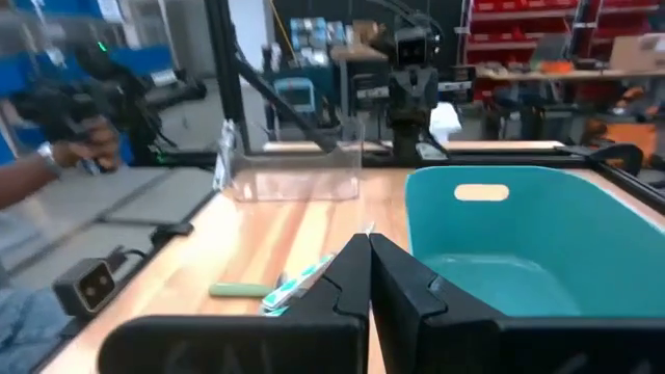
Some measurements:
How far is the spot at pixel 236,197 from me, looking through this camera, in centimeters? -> 60.3 centimeters
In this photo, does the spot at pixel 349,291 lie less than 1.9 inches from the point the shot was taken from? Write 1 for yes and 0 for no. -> 0
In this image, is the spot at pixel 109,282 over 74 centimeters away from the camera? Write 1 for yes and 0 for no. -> 0
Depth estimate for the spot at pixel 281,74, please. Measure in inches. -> 100.2 inches
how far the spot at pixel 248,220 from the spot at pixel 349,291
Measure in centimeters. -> 47.8 centimeters
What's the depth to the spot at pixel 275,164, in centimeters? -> 58.6 centimeters
